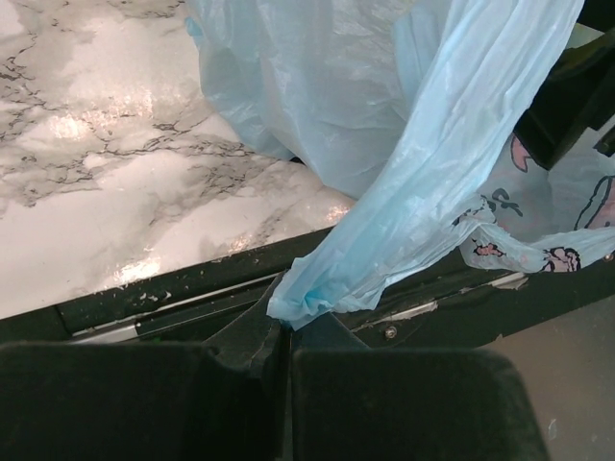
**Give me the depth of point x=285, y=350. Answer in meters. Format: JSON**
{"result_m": 0.089}

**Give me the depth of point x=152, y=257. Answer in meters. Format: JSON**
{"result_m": 0.277}

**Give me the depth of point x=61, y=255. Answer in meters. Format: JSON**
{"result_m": 0.262}

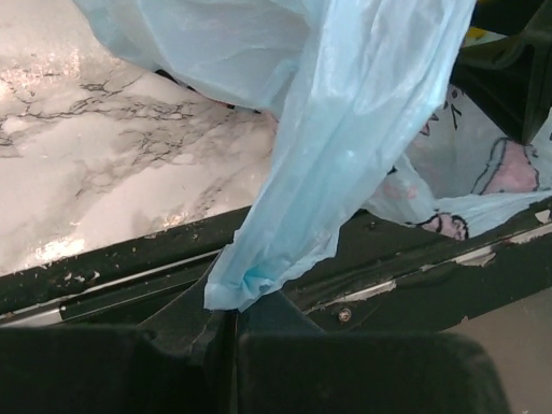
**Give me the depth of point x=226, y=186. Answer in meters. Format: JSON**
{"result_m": 0.295}

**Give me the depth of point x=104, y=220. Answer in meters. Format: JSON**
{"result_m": 0.273}

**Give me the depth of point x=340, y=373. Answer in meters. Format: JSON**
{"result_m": 0.031}

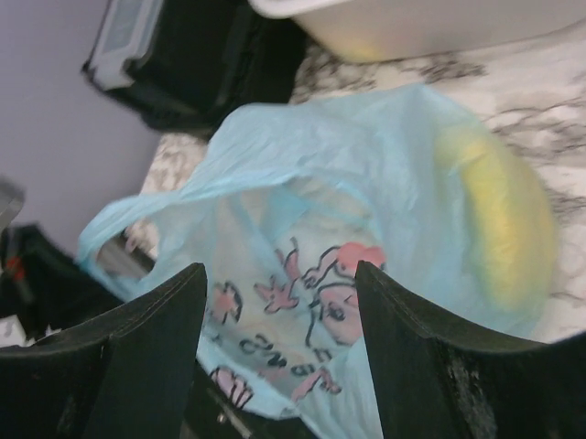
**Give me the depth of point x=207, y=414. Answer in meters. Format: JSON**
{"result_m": 0.474}

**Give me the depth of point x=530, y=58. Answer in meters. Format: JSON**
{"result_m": 0.332}

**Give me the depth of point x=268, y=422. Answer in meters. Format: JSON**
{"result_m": 0.421}

